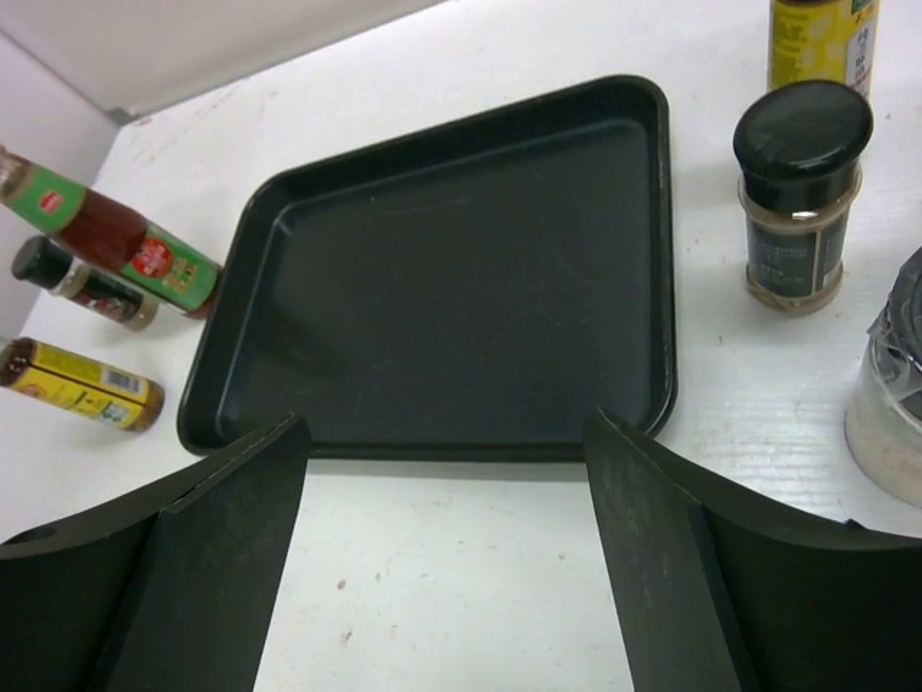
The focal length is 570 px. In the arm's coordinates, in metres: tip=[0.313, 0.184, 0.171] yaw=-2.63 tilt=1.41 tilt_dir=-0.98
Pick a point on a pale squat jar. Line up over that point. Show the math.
Pale squat jar: pixel (896, 418)
Going straight down, the gripper lands at: (603, 531)
Offset right in the picture ≈ 0.113 m
Offset up in the picture ≈ 0.007 m
Picture right, in the arm's axes = (cos(yaw), sin(yaw)) = (cos(-2.63), sin(-2.63)) = (-0.872, -0.490)
Picture up, in the arm's axes = (-sin(yaw), cos(yaw)) = (0.490, -0.872)
Move = offset right × picture right + offset up × picture up = 0.113 × (-0.872, -0.490) + 0.007 × (0.490, -0.872) = (-0.095, -0.061) m
Goal = tip + move = (0.313, 0.184) + (-0.095, -0.061) = (0.218, 0.123) m
Length of the move = √((-0.095)² + (-0.061)²) = 0.113 m
Lined up to begin with (within 0.02 m)? 0.113 ≥ 0.02, so no
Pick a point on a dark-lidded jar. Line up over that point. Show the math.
Dark-lidded jar: pixel (800, 195)
Going straight down, the gripper lands at: (603, 531)
Offset right in the picture ≈ 0.108 m
Offset up in the picture ≈ 0.086 m
Picture right, in the arm's axes = (cos(yaw), sin(yaw)) = (cos(-2.63), sin(-2.63)) = (-0.872, -0.490)
Picture up, in the arm's axes = (-sin(yaw), cos(yaw)) = (0.490, -0.872)
Move = offset right × picture right + offset up × picture up = 0.108 × (-0.872, -0.490) + 0.086 × (0.490, -0.872) = (-0.052, -0.128) m
Goal = tip + move = (0.313, 0.184) + (-0.052, -0.128) = (0.261, 0.056) m
Length of the move = √((-0.052)² + (-0.128)²) = 0.138 m
Lined up to begin with (within 0.02 m)? 0.138 ≥ 0.02, so no
